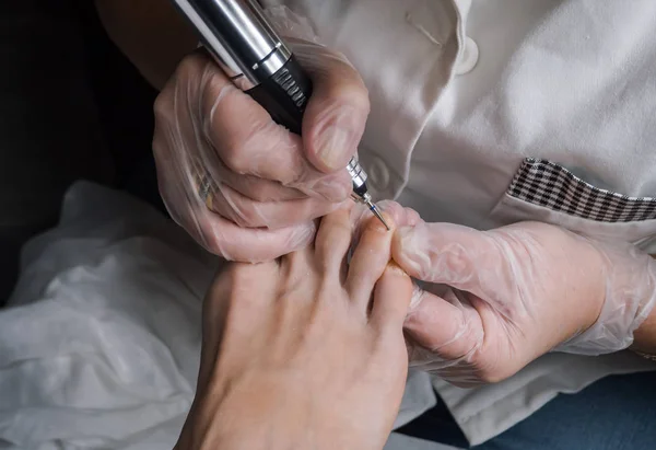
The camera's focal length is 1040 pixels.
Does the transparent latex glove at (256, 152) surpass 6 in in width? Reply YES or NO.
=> NO.
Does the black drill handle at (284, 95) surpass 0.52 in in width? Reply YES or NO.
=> YES.
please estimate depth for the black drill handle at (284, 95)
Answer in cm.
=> Somewhere near 34.6 cm.
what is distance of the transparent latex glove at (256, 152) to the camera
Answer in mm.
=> That's 348 mm.
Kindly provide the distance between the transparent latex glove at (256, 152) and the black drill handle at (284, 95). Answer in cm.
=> It comes to 2.1 cm.
